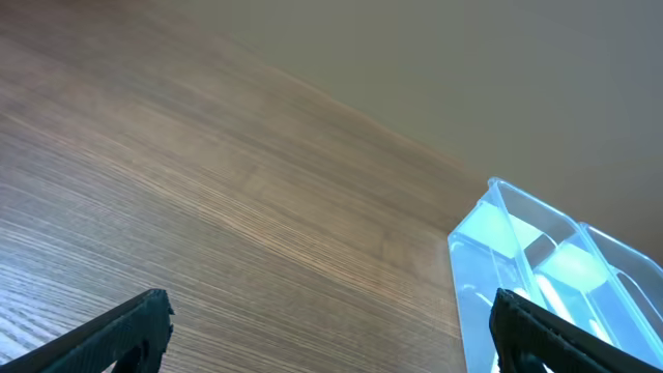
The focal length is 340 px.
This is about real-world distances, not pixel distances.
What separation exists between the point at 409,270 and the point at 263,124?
10.17 inches

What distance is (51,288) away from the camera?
0.206 meters

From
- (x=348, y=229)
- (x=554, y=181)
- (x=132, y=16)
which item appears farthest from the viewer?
(x=554, y=181)

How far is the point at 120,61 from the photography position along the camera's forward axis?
40.4 centimetres

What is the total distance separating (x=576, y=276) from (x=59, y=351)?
1.872 feet

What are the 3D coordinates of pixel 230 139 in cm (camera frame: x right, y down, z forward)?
(-11.8, -5.6, 39.1)

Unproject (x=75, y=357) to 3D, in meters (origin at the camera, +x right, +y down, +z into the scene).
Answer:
(-0.048, 0.032, 0.062)

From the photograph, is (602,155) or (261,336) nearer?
(261,336)

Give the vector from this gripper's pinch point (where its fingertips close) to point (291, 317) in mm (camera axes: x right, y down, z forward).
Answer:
(-31, 69, 169)

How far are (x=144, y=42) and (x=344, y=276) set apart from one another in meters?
0.415

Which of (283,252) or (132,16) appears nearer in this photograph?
(283,252)

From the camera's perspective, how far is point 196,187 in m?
0.316

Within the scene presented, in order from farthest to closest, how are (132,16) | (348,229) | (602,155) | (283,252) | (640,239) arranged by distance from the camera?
(640,239) > (602,155) > (132,16) > (348,229) > (283,252)

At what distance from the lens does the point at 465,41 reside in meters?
0.512

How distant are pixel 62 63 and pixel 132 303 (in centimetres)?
40.0

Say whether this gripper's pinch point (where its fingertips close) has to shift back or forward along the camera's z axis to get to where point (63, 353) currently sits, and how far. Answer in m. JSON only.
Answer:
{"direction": "back", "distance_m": 0.035}

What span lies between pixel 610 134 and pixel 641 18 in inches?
7.02

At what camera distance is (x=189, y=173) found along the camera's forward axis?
32.4 cm

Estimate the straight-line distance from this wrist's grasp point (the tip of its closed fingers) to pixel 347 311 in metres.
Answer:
0.210

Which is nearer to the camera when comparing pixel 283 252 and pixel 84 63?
pixel 283 252

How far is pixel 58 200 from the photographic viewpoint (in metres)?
0.248

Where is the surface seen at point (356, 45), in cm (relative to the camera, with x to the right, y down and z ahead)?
(4.1, -23.2, 54.6)

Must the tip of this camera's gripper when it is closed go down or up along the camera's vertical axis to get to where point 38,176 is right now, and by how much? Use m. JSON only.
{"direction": "up", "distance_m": 0.042}

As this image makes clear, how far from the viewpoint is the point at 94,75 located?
366mm

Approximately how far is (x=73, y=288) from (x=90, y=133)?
15.9 centimetres

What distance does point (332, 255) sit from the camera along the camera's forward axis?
1.086 ft

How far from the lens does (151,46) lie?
18.11 inches
